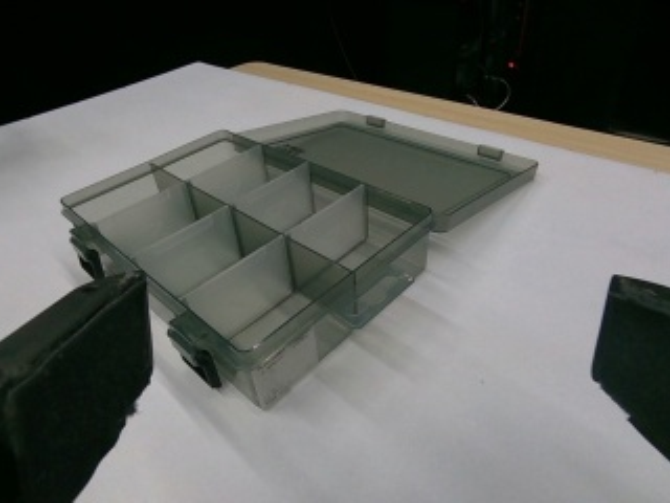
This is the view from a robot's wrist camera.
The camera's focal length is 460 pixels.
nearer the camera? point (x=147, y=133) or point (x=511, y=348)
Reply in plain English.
The closer one is point (x=511, y=348).
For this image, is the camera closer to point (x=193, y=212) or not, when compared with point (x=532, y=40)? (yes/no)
Yes.
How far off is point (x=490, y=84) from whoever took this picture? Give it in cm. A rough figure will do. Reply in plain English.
Somewhere near 155 centimeters.
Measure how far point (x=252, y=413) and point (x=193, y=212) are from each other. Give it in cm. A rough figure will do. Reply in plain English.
Close to 15 centimeters.
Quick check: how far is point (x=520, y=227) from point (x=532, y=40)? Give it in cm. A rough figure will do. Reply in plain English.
Best guess: 136 centimeters.
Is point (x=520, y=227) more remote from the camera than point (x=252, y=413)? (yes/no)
Yes.
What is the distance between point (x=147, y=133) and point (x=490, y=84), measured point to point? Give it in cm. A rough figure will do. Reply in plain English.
Roughly 137 centimeters in a straight line.
